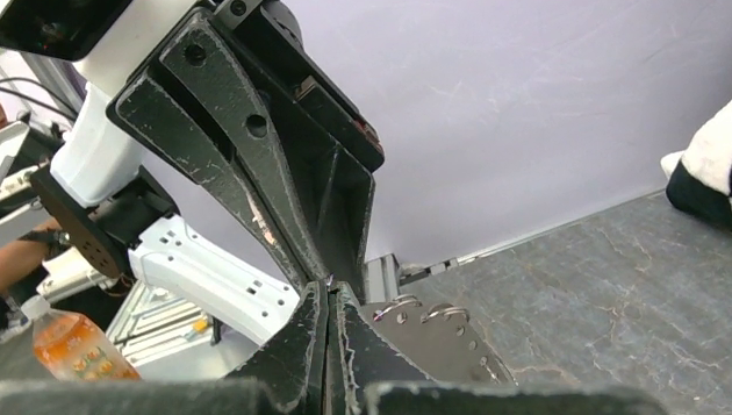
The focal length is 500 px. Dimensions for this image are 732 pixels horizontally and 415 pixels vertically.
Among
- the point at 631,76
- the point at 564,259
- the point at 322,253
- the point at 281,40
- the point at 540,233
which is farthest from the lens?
the point at 540,233

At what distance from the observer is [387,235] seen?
77.0cm

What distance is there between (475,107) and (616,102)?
0.600ft

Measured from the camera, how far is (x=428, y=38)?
64.5 cm

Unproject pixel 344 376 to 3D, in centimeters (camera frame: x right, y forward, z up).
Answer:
(-0.4, 8.1, -2.8)

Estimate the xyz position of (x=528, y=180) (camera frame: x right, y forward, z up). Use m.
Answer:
(0.229, 0.733, 0.037)

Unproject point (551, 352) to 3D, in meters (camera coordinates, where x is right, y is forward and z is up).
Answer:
(0.185, 0.508, -0.146)

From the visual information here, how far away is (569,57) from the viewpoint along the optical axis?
2.162 ft

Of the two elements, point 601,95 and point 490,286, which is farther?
point 601,95

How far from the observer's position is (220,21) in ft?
0.605

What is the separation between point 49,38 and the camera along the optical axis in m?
0.173

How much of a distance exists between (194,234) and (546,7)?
0.492 m

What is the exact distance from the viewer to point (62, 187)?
1.467 feet

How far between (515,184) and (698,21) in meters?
0.285

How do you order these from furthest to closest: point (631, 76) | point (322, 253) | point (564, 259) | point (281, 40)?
1. point (631, 76)
2. point (564, 259)
3. point (281, 40)
4. point (322, 253)

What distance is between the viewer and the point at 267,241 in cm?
18.0

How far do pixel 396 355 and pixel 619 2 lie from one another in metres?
0.675

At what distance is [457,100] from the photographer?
681 millimetres

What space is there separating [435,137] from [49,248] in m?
1.003

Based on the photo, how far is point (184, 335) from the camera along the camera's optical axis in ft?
2.637

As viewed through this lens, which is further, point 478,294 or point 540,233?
point 540,233

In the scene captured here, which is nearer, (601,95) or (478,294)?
(478,294)

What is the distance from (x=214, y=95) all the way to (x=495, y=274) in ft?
1.735
